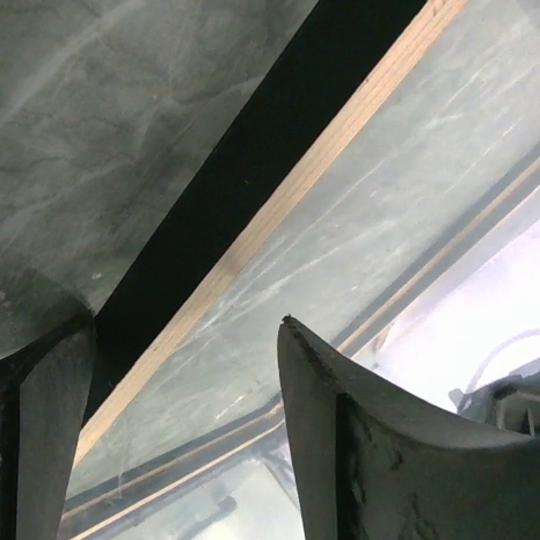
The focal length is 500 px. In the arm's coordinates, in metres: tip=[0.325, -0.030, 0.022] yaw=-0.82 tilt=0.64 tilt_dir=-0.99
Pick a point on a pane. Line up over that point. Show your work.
Pane: at (408, 216)
Where the gripper would land: (182, 323)
Offset right in the image ≈ 0.165 m
Offset up in the image ≈ -0.086 m (as if seen from straight overhead; perspective puts the point's pixel above the landing spot)
Image right, in the arm's axes = (cos(yaw), sin(yaw)) = (cos(-0.82), sin(-0.82)) = (0.682, -0.731)
Image up, in the arm's axes = (-sin(yaw), cos(yaw)) = (0.731, 0.682)
Move = offset right · image right + offset up · image up = 0.165 · (0.682, -0.731) + (-0.086) · (0.731, 0.682) = (0.050, -0.179) m
New position = tip + move = (0.325, -0.030) + (0.050, -0.179) = (0.375, -0.209) m
Length of the move = √(0.050² + (-0.179)²) = 0.186 m
Already lined up (within 0.02 m)? 0.186 ≥ 0.02, so no
